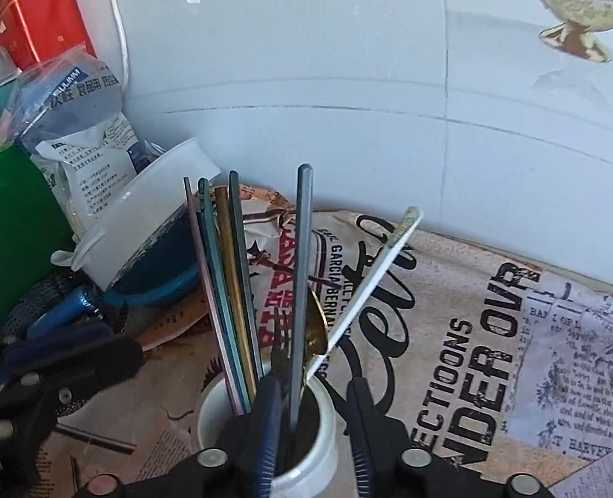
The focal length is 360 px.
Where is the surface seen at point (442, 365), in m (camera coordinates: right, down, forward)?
(0.123, 0.102, 0.297)

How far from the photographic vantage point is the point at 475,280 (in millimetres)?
346

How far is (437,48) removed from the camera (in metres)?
0.233

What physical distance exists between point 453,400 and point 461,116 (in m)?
0.238

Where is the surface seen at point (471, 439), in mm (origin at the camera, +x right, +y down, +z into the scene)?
(137, 151, 243)

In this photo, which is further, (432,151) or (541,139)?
(432,151)

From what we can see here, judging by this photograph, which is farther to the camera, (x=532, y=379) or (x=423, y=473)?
(x=532, y=379)

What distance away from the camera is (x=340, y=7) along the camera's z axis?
0.243 meters

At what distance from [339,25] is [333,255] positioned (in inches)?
9.76

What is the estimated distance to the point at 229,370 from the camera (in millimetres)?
216

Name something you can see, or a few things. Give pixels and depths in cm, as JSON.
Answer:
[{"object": "chopsticks", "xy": [231, 289], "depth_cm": 21.5}, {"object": "cup", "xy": [313, 470], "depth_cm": 17.5}]

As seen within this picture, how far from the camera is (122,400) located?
12.64 inches

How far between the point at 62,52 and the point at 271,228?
14.27 inches

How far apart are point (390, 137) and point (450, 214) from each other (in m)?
0.095

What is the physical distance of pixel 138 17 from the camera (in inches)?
12.43

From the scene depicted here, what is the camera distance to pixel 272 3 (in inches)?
10.29

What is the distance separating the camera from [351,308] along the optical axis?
0.602 ft

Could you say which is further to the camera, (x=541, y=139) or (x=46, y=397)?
(x=541, y=139)
